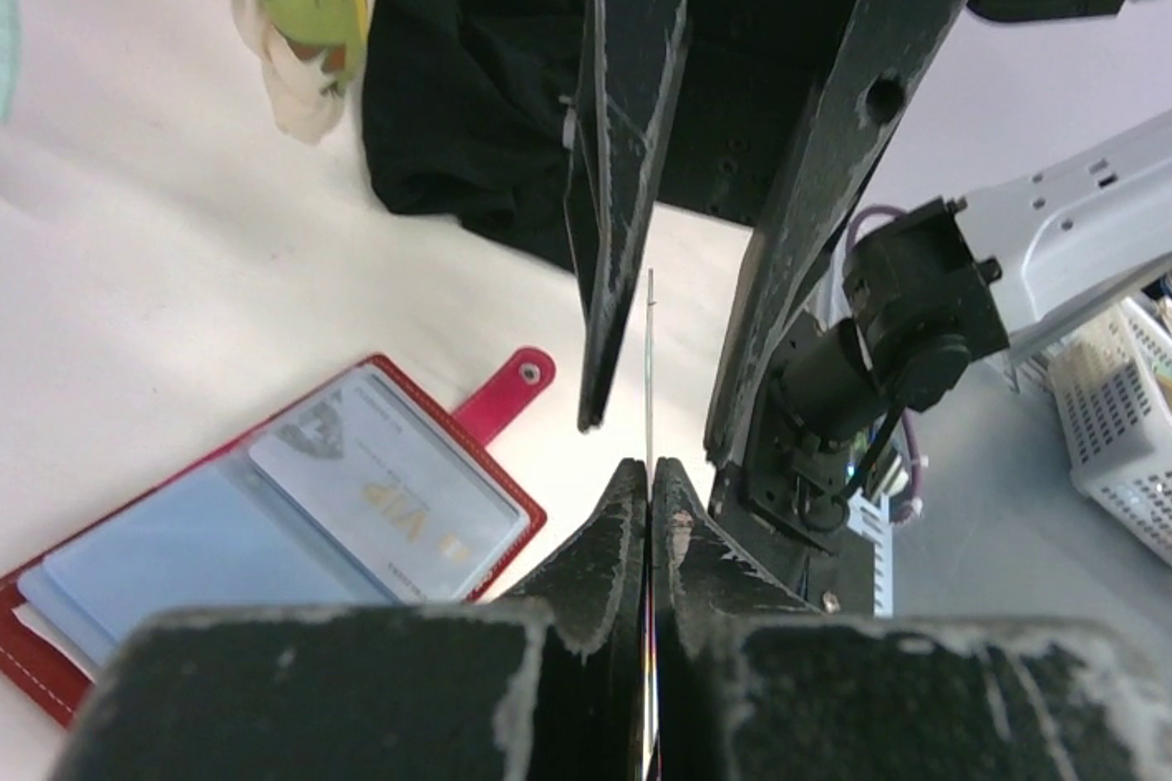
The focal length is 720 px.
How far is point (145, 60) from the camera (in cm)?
32.1
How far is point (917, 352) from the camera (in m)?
0.361
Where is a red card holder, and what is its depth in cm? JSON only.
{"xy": [47, 677], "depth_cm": 19.0}
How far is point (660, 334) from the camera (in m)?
0.432
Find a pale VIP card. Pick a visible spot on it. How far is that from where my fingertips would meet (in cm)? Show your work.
Where the fingertips would meet: pixel (651, 474), depth ≈ 14.9 cm
Pale VIP card: pixel (358, 456), depth ≈ 26.7 cm
Forward = object depth − fingertip depth = 26.7 − 14.9 = 11.8 cm
Right of the fingertips ≈ -11.1 cm
Down from the fingertips ≈ 0.8 cm
Straight-line distance = √(forward² + right² + down²) = √(11.8² + (-11.1)² + 0.8²) = 16.2 cm
